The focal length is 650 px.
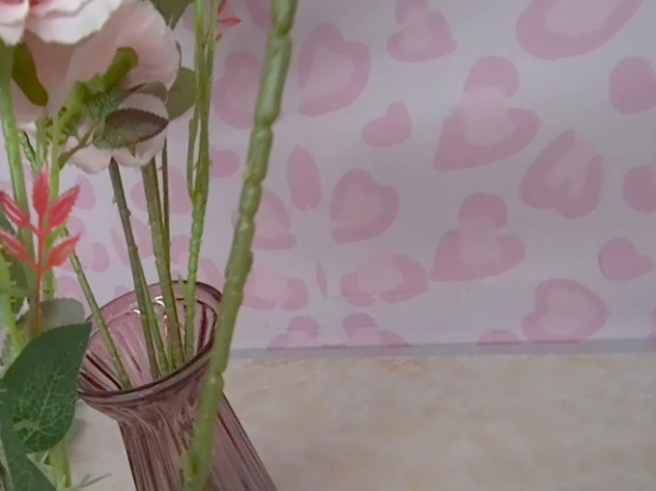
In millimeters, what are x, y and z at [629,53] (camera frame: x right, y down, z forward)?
(179, -108, 534)

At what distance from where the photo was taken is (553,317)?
24.80 inches

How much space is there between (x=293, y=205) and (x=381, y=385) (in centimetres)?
16.8

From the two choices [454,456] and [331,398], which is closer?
[454,456]

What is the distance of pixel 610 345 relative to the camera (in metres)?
0.611

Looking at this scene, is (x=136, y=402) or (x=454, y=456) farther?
(x=454, y=456)

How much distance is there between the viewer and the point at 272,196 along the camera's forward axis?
0.620 metres

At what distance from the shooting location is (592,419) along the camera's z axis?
0.534 metres

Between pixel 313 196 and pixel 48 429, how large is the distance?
18.22 inches

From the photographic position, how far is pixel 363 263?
0.635m

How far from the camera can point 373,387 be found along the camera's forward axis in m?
0.599

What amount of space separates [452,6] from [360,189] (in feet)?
0.457

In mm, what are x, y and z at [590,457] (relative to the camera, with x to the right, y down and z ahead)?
(170, 140, 504)

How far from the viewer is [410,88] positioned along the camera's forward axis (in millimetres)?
564

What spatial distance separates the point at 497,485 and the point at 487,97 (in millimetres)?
262

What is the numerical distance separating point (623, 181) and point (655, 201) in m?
0.025

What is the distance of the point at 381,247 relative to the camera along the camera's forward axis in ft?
2.055

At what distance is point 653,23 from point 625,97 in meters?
0.043

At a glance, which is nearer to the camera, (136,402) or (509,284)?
(136,402)

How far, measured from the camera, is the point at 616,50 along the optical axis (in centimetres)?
53.5

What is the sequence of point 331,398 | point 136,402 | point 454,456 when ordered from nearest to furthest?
point 136,402
point 454,456
point 331,398

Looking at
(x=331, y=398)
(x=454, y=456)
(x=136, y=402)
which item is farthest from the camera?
(x=331, y=398)

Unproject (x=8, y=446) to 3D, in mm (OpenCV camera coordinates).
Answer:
(-83, 49, 153)
